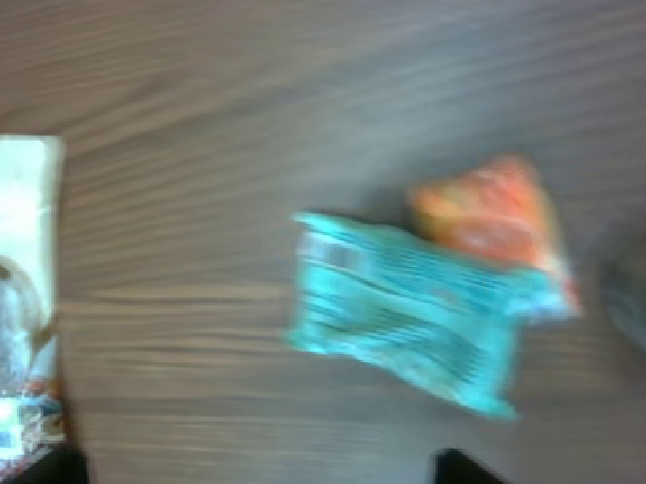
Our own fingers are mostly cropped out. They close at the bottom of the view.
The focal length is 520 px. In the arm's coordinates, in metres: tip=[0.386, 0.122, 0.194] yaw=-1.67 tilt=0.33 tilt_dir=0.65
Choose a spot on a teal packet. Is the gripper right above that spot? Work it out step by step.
Teal packet: at (408, 308)
Going straight down, the gripper lands at: (352, 289)
Gap right in the picture ~ 0.028 m
Gap up in the picture ~ -0.006 m
Picture right, in the arm's axes = (cos(yaw), sin(yaw)) = (cos(-1.67), sin(-1.67)) = (-0.099, -0.995)
Picture up, in the arm's axes = (-sin(yaw), cos(yaw)) = (0.995, -0.099)
Move = gap right * picture right + gap up * picture up = 0.028 * (-0.099, -0.995) + (-0.006) * (0.995, -0.099) = (-0.009, -0.027) m
New position = tip + move = (0.386, 0.122) + (-0.009, -0.027) = (0.377, 0.095) m
Length of the move = sqrt((-0.009)**2 + (-0.027)**2) = 0.028 m
Lined up (within 0.02 m)? 0.028 >= 0.02, so no
